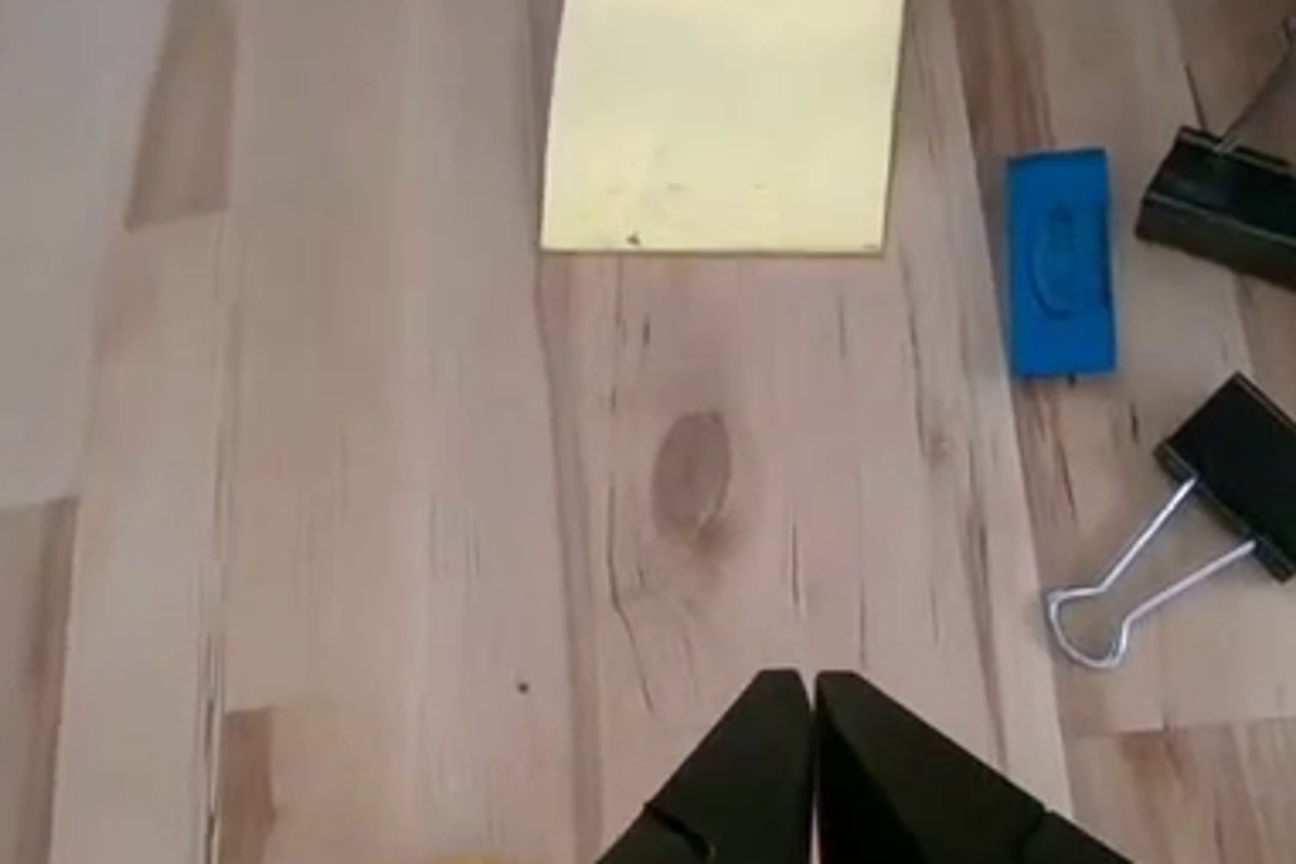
Give your best guess for how wide the small blue block is. Round it. Answer: Somewhere near 2 cm.
Along the viewing direction, how far away is the small blue block? Round it. Answer: 21 cm, roughly.
